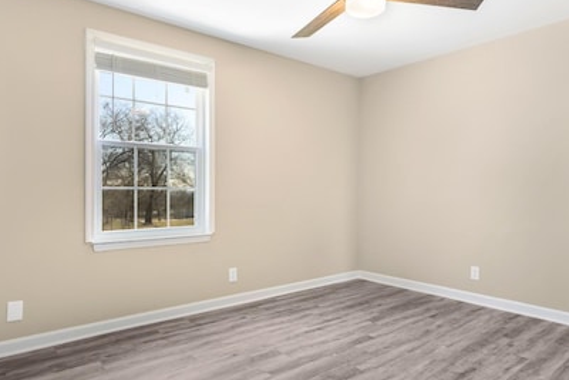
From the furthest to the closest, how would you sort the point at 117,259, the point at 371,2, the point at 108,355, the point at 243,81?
the point at 243,81, the point at 117,259, the point at 108,355, the point at 371,2

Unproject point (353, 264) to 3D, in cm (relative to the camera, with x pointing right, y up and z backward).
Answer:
(89, -94, -498)

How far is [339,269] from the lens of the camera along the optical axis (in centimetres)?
481

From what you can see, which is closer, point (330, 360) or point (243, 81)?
point (330, 360)

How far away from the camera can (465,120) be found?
3.89 m

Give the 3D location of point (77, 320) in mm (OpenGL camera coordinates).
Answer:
(-1519, -972, -3070)

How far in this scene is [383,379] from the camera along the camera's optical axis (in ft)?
7.55

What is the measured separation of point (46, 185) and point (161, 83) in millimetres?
1239

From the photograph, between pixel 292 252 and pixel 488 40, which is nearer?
pixel 488 40

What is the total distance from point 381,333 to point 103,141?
8.64 feet

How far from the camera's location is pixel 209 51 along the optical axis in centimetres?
377

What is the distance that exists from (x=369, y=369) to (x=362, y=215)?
273 centimetres

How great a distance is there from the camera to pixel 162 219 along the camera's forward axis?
3.58 meters

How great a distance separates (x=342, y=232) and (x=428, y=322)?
5.87ft

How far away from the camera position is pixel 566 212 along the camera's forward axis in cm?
316

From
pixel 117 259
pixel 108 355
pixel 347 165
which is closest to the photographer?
pixel 108 355

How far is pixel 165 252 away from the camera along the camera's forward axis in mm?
3519

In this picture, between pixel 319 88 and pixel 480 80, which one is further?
pixel 319 88

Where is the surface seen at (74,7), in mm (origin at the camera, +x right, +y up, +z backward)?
(-1537, 1345, -3094)

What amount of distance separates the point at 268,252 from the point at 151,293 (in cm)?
122

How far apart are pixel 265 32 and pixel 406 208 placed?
7.88 feet

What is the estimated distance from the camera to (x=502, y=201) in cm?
359

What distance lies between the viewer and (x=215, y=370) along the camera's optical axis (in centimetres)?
248
